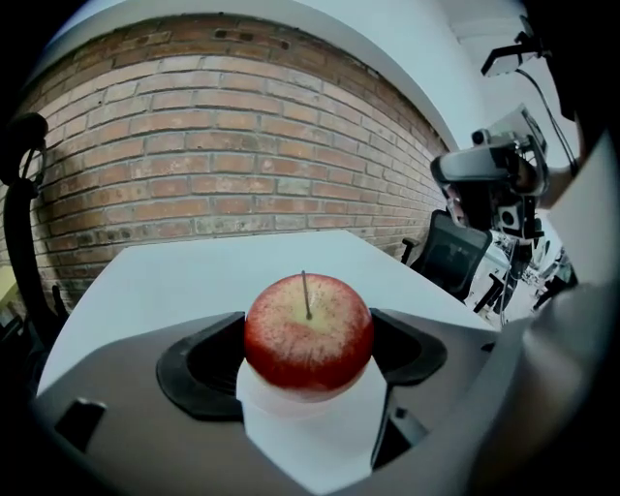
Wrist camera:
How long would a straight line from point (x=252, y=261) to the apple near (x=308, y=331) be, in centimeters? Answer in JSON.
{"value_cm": 28.3}
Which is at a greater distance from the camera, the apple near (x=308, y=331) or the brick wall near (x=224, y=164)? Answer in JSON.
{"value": "brick wall"}
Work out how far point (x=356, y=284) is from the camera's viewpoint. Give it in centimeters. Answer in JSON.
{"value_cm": 29.4}
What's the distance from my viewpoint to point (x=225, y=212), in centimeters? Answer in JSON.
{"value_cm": 37.1}
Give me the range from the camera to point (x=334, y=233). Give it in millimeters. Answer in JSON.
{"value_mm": 545}
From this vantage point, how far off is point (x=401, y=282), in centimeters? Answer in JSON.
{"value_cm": 30.9}
